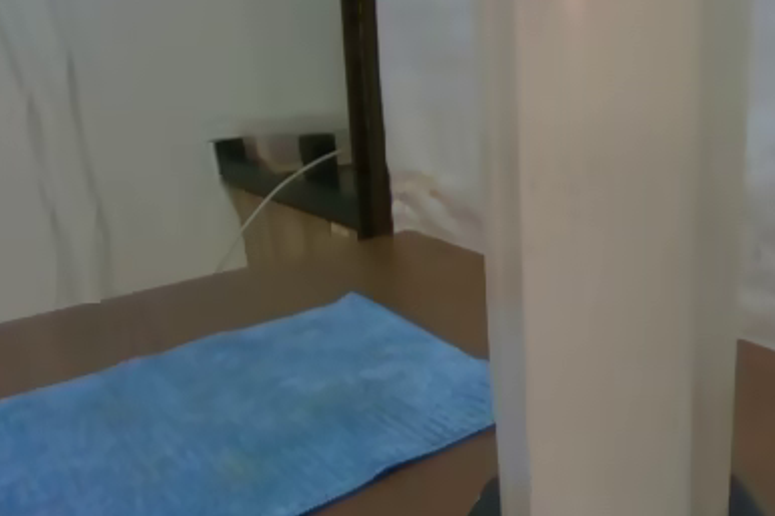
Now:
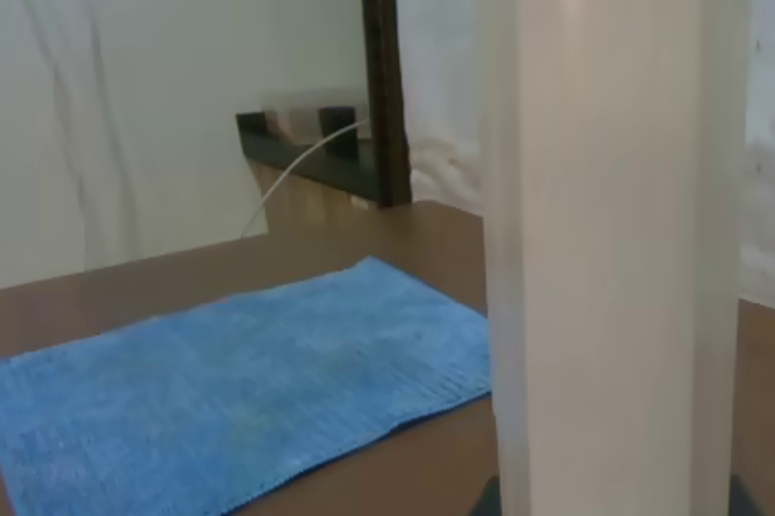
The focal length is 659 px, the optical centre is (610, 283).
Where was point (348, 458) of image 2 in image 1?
[335, 505]
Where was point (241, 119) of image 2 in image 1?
[219, 145]
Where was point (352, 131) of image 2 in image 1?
[332, 159]
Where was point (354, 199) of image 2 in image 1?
[334, 227]
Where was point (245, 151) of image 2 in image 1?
[223, 177]
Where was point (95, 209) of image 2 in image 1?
[68, 238]
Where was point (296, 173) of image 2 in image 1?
[275, 201]
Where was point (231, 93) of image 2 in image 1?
[208, 120]
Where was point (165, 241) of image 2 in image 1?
[140, 269]
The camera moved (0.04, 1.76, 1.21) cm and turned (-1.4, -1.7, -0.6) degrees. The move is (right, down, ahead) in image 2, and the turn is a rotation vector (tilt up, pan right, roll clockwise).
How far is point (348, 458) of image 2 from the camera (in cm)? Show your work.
In image 1: (335, 505)
Lens distortion: small
Corrected for the turn = (335, 505) rotated by (1.4, 1.7, 0.6) degrees = (358, 482)
Parallax in y = 482 - 458 = 24 px
Pixels from centre = 482 - 283 = 199 px
Depth = (focal length * move down - pixels from centre * move ahead) / parallax = (659 * 1.76 - 199 * 1.21) / 24 = (1159.84 - 240.79) / 24 = 919.05 / 24 = 38.3 cm
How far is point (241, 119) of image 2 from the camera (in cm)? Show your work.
In image 1: (219, 145)
Lens distortion: small
Corrected for the turn = (219, 145) rotated by (1.4, 1.7, 0.6) degrees = (244, 127)
Parallax in y = 127 - 119 = 8 px, too small to triangulate
Depth by eye ≈ 155.5 cm
